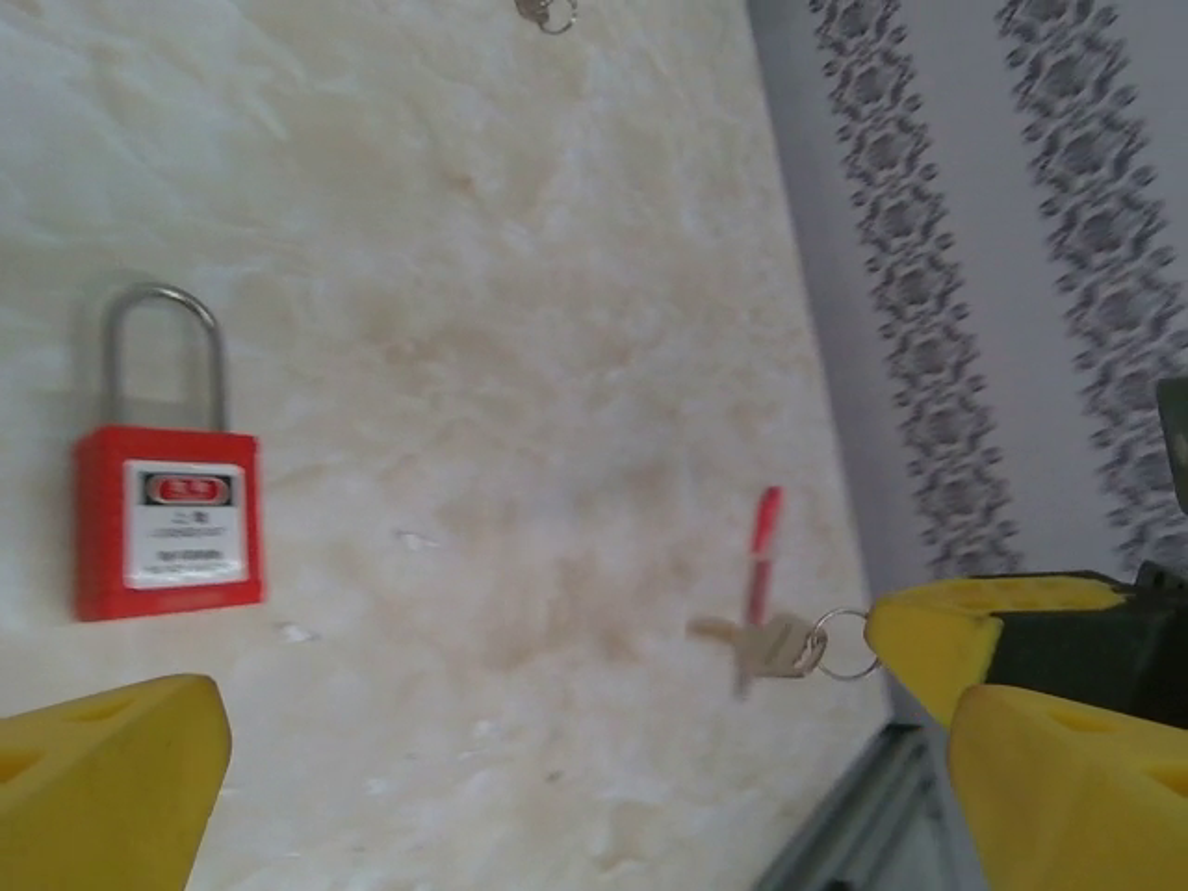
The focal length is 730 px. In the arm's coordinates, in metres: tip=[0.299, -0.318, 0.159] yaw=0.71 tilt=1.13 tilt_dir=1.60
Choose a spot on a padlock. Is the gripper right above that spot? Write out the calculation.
Padlock: pixel (167, 500)
Going straight down, the gripper lands at: (117, 703)
Error right in the picture ≈ -0.006 m (measured in the arm's xy plane; from this camera angle, the point appears right of the landing spot)
Error up in the picture ≈ 0.047 m
Picture right, in the arm's axes = (cos(yaw), sin(yaw)) = (cos(0.71), sin(0.71)) = (0.758, 0.652)
Picture up, in the arm's axes = (-sin(yaw), cos(yaw)) = (-0.652, 0.758)
Move = error right × picture right + error up × picture up = -0.006 × (0.758, 0.652) + 0.047 × (-0.652, 0.758) = (-0.035, 0.032) m
New position = tip + move = (0.299, -0.318) + (-0.035, 0.032) = (0.264, -0.286) m
Length of the move = √((-0.035)² + 0.032²) = 0.047 m
Lined up (within 0.02 m)? 0.047 ≥ 0.02, so no
